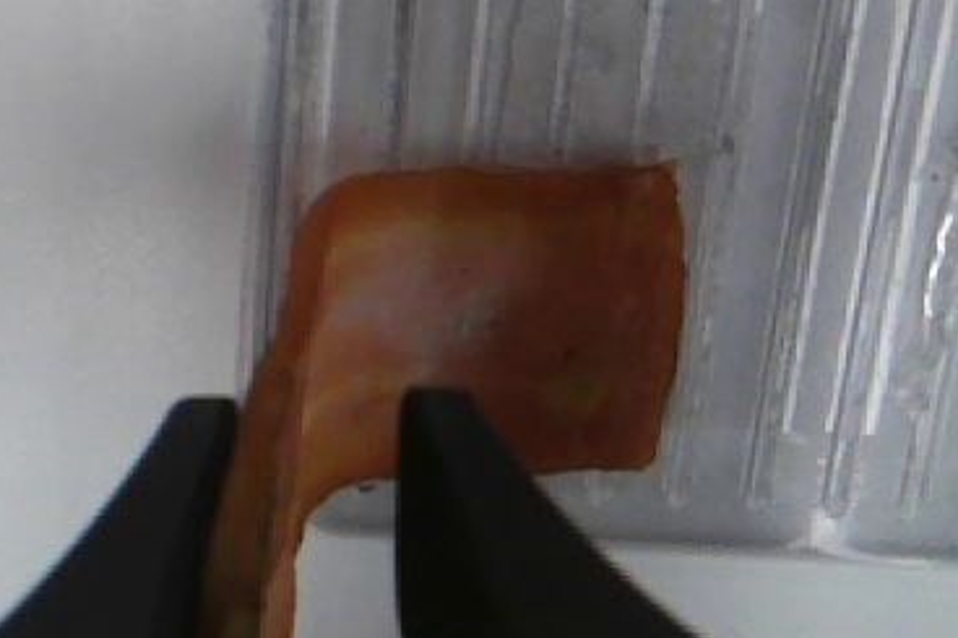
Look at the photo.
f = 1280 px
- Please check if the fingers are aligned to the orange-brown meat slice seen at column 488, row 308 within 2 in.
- Yes.
